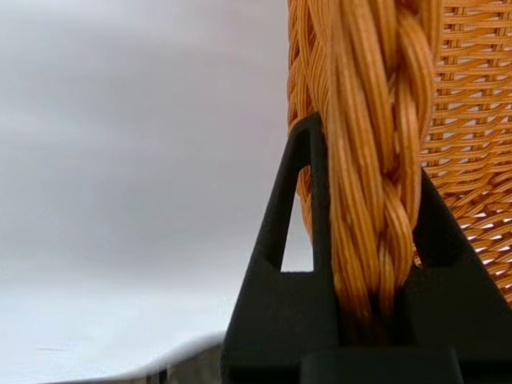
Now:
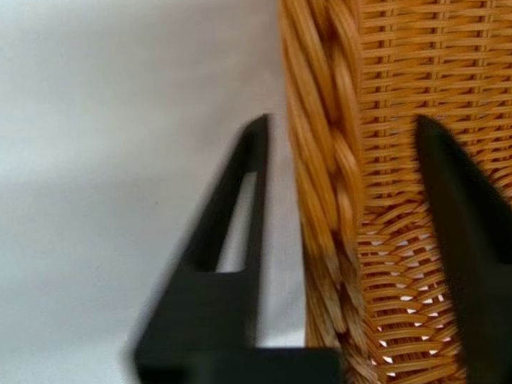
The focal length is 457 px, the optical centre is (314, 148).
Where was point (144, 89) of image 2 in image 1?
[258, 6]
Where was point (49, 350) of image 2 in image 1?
[137, 173]
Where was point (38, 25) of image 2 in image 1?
out of view
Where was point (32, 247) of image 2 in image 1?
[156, 90]
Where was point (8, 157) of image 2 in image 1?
[166, 21]
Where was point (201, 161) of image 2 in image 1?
[275, 68]
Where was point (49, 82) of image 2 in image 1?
out of view
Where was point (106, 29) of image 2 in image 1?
out of view
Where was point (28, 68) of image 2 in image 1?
out of view
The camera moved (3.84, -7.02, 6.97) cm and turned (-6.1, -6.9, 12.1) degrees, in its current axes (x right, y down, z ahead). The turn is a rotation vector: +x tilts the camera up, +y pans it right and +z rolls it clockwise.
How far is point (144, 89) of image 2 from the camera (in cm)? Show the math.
Match in image 1: (258, 6)
Lens distortion: small
Without the rotation = (258, 6) rotated by (6.1, 6.9, -12.1) degrees = (277, -37)
Shift in x = 277 − 144 = 133 px
Pixels from centre = 277 − 314 = -37 px
Depth = (focal length × move right − pixels from centre × move ahead) ÷ shift = (457 × 3.84 − (-37) × 6.97) ÷ 133 = (1754.88 − (-257.89)) ÷ 133 = 2012.77 ÷ 133 = 15.1 cm
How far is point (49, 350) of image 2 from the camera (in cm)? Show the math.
Match in image 1: (137, 173)
Lens distortion: small
Without the rotation = (137, 173) rotated by (6.1, 6.9, -12.1) degrees = (202, 154)
Shift in y = 154 − 350 = -196 px
Pixels from centre = 154 − 148 = 6 px
Depth = (focal length × move down − pixels from centre × move ahead) ÷ shift = (457 × (-7.02) − 6 × 6.97) ÷ (-196) = (-3208.14 − 41.82) ÷ (-196) = -3249.96 ÷ (-196) = 16.6 cm
